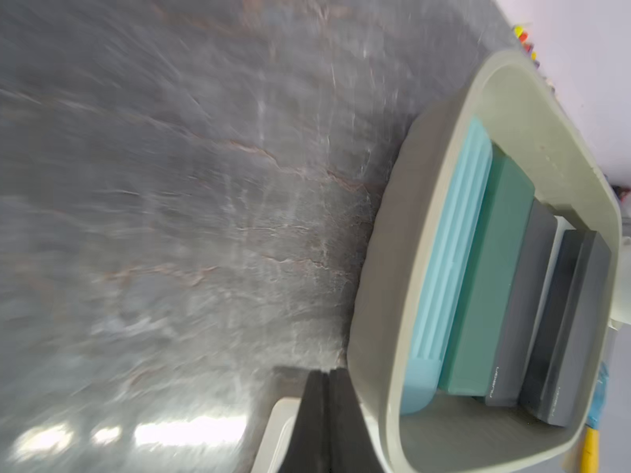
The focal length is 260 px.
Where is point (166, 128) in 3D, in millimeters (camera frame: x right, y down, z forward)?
(-71, -48, 128)

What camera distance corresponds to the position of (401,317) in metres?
0.129

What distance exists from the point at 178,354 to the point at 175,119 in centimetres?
11.1

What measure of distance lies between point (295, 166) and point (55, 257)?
0.118 meters

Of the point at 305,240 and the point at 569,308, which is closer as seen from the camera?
the point at 305,240

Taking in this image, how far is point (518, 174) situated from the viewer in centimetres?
23.6

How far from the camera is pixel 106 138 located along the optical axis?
0.385 ft

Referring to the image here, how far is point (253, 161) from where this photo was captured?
0.149 meters

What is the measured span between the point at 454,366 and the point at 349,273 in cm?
11.4

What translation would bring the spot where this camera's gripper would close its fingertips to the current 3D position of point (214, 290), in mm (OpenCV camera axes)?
(-57, -22, 50)

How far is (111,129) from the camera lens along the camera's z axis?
0.118 m

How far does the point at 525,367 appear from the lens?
11.05 inches

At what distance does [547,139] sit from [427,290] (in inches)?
6.49

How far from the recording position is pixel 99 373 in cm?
12.4

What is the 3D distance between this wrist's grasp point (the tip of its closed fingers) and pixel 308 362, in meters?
0.089

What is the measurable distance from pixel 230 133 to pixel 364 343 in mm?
135

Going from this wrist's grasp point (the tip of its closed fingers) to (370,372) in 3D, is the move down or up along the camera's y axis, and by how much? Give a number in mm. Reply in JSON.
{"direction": "down", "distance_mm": 22}

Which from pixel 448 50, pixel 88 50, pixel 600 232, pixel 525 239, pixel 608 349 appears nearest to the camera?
pixel 88 50

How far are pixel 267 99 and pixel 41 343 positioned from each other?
0.148m

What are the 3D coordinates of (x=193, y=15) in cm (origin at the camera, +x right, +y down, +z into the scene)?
(-5.9, -10.0, 12.9)

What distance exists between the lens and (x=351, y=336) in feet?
0.584

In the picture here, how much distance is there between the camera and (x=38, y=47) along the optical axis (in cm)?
10.5

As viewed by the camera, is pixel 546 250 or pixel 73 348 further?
pixel 546 250

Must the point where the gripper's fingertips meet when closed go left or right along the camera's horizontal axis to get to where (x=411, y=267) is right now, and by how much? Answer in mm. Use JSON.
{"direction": "right", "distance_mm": 45}

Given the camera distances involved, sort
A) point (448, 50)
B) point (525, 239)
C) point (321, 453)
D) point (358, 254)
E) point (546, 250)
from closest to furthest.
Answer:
point (321, 453) < point (358, 254) < point (448, 50) < point (525, 239) < point (546, 250)

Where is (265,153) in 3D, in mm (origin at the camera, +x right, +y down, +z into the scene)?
(-28, -44, 152)

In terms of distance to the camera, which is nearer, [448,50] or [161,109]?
[161,109]
